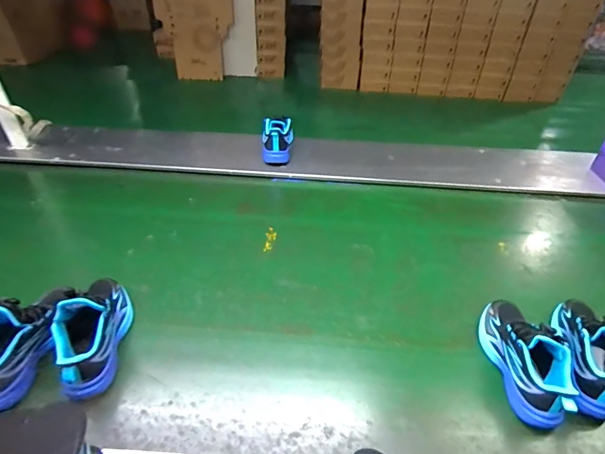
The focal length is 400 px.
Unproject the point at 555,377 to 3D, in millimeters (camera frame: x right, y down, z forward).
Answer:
(441, 263, 692)

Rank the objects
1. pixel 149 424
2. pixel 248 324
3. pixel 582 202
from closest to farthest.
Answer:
pixel 149 424
pixel 248 324
pixel 582 202

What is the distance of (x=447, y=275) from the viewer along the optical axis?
924 mm

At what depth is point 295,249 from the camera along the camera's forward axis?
0.981 meters

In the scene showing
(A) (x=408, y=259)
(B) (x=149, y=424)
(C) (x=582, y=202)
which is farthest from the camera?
(C) (x=582, y=202)

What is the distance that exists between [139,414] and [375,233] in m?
0.671

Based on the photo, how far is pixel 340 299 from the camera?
0.871m

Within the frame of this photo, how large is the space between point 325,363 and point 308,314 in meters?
0.112

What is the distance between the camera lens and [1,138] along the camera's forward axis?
117.1cm

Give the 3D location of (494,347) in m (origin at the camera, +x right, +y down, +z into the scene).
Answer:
(0.369, 0.231, 0.762)

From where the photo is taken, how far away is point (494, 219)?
110.2 cm

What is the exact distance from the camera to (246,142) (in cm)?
133.8

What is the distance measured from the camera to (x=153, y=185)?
1131mm

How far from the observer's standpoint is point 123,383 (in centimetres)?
71.9

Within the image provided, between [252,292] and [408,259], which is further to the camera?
[408,259]

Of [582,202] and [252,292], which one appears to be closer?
[252,292]

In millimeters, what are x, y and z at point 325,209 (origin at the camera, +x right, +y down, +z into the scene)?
(65, -49, 1116)

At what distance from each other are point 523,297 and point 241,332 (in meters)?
0.624

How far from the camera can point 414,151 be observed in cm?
127.0

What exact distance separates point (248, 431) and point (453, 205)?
2.715 ft

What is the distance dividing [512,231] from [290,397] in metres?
0.750

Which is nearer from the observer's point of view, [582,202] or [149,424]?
[149,424]

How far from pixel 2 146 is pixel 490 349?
1.418m
